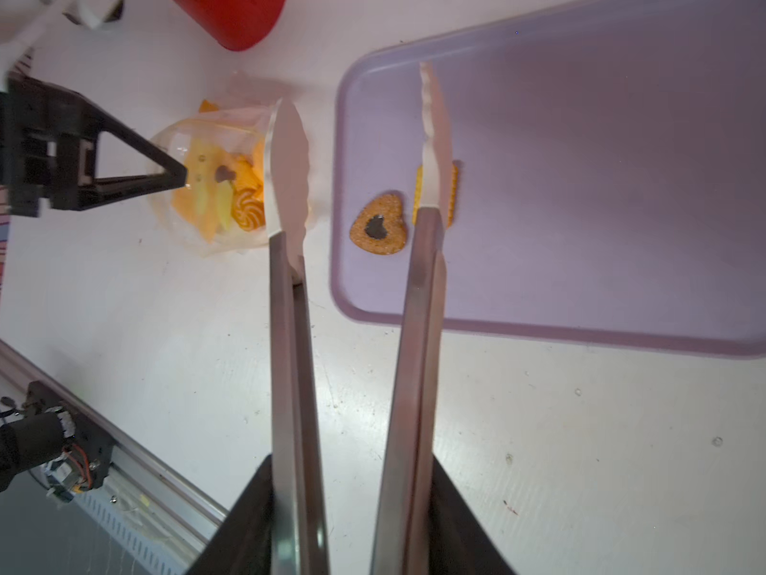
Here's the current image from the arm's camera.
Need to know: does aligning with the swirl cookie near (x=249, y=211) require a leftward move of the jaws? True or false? true
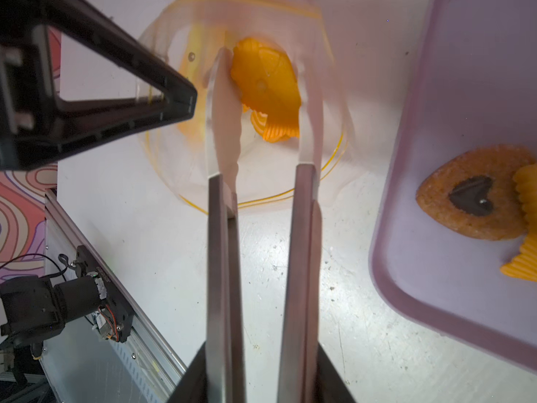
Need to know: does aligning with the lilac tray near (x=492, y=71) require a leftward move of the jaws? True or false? false
